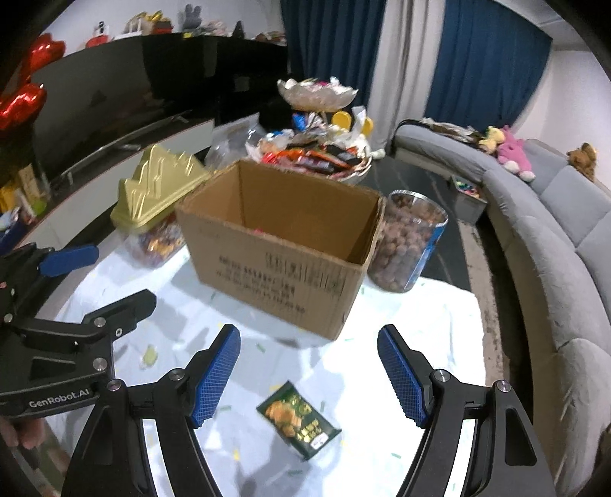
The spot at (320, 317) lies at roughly 27.2 cm from the camera.
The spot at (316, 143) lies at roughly 53.3 cm from the camera.
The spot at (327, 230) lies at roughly 36.4 cm from the camera.
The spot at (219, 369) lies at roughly 8.6 cm from the camera.
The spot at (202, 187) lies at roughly 28.3 cm from the camera.
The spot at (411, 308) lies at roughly 35.1 cm from the camera.
